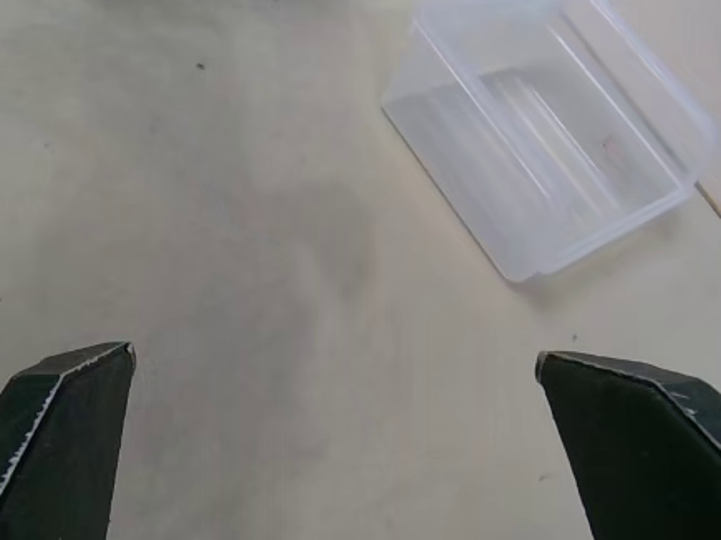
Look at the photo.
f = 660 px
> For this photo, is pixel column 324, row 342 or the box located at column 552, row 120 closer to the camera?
pixel column 324, row 342
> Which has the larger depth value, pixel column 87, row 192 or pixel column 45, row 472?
pixel column 87, row 192
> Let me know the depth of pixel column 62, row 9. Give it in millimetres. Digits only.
224
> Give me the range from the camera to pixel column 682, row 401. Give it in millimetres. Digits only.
77
